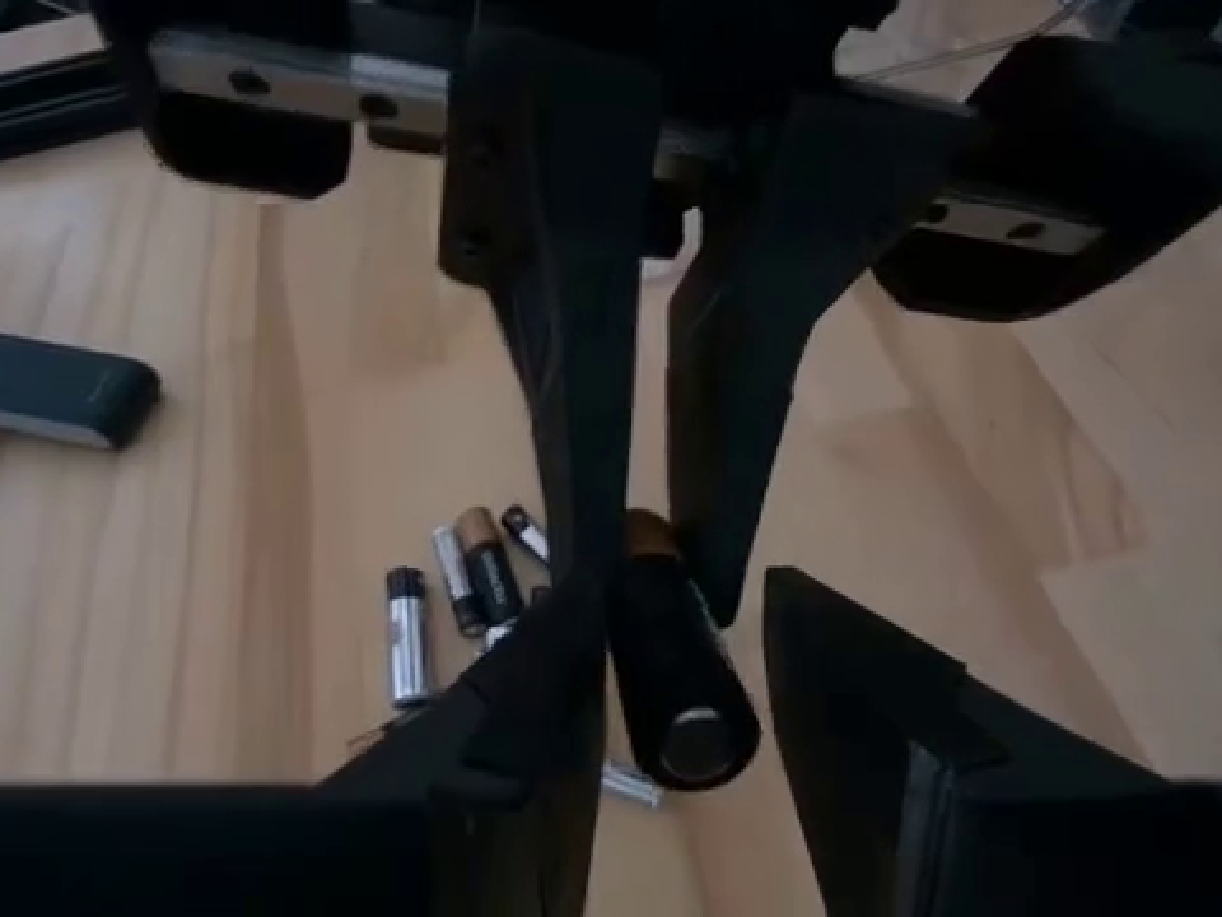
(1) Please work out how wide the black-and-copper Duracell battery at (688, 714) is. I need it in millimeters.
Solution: 13 mm
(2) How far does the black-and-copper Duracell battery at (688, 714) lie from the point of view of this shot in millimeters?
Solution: 84 mm
